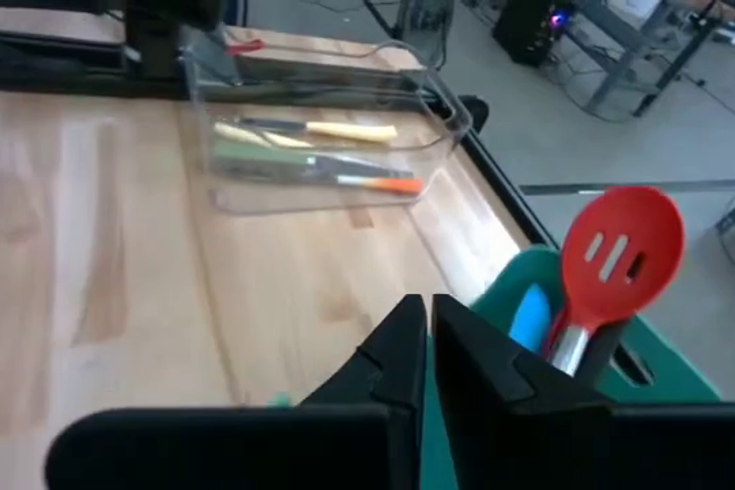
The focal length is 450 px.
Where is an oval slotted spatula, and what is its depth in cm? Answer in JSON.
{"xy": [622, 252], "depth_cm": 30.9}
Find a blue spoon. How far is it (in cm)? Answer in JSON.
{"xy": [531, 319], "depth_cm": 30.0}
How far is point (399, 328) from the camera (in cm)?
8.5
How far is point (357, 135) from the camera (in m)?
0.53
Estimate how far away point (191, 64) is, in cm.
45.3
